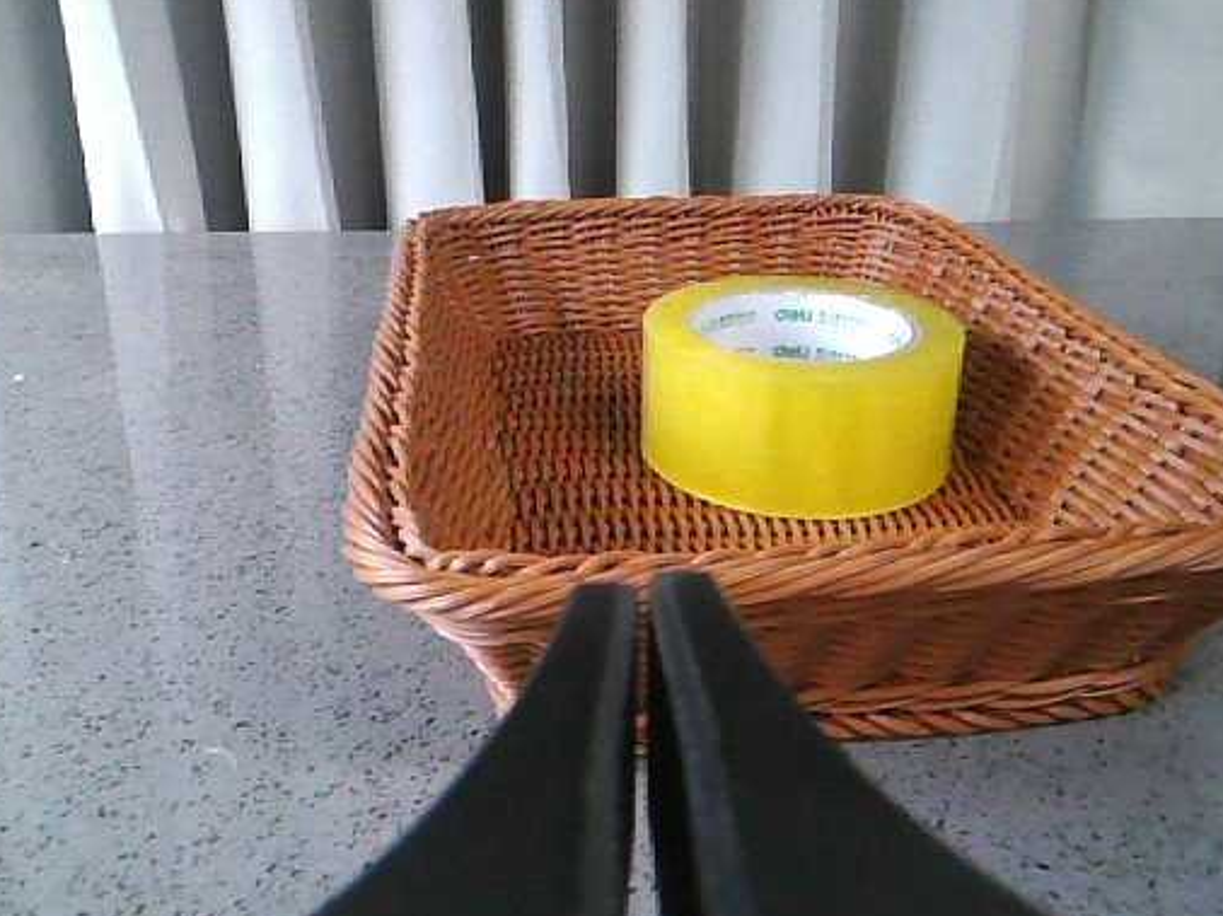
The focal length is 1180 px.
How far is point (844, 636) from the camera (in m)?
0.27
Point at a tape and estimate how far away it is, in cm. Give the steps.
Pixel: (798, 397)
Opposite edges: (645, 387), (956, 405)
Size in pixels = sqrt((956 - 645)**2 + (405 - 387)**2) = 312 px
Physical size ~ 10.4 cm
Depth = focal length * physical size / size in pixels = 1180 * 10.4 / 312 = 39.3 cm
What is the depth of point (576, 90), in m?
0.75
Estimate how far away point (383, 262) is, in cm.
68.8
